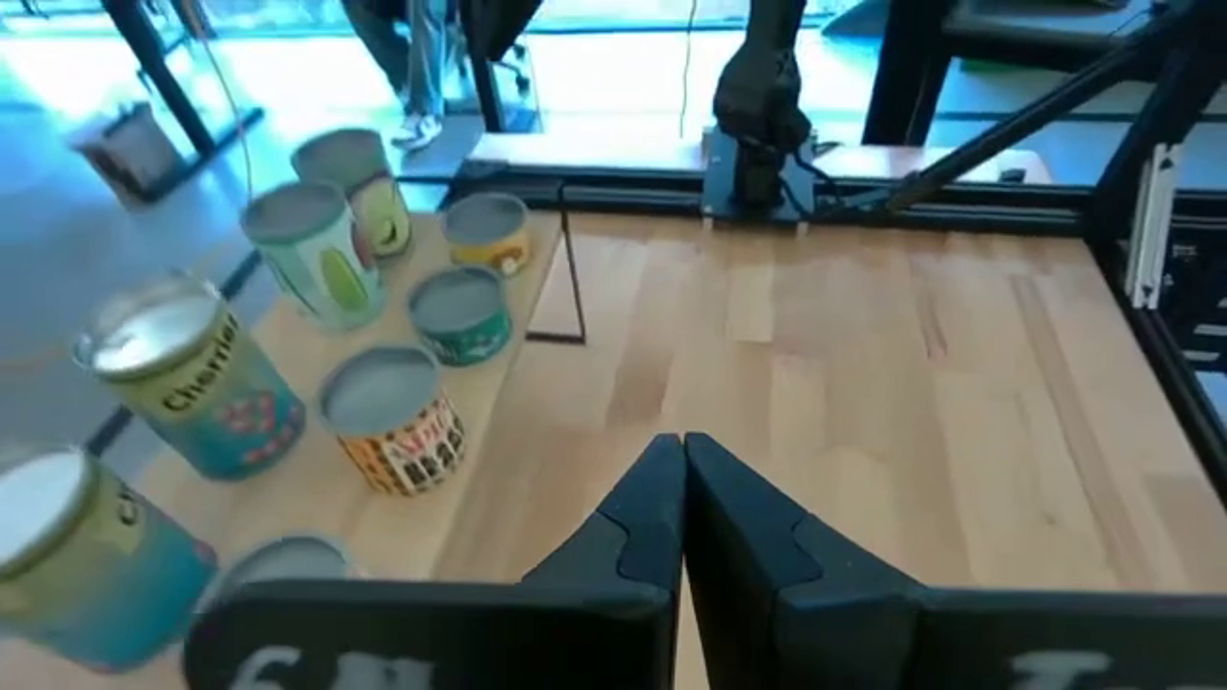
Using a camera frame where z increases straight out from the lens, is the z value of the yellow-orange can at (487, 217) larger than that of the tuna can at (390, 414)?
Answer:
Yes.
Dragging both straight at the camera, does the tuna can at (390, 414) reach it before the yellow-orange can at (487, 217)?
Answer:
Yes.
